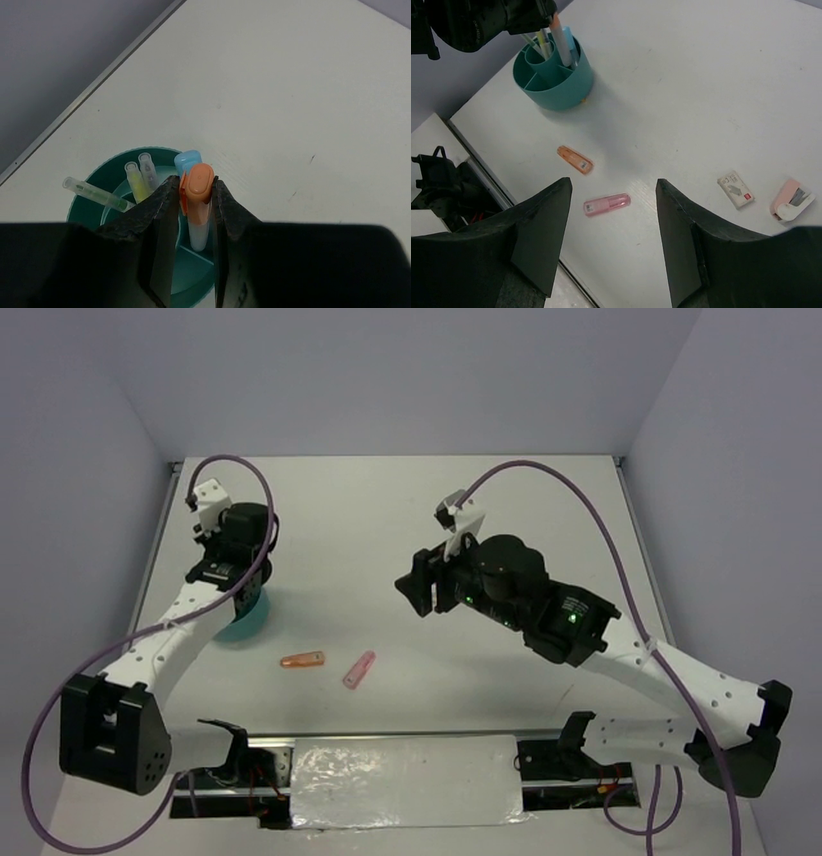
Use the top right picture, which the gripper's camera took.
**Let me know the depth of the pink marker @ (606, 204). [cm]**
44.8 centimetres

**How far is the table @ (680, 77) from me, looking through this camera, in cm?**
52.0 centimetres

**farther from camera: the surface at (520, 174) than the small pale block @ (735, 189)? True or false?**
True

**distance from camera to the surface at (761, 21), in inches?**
20.7 inches

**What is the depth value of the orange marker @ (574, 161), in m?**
0.491 metres

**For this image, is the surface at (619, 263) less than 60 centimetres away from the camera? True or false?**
True

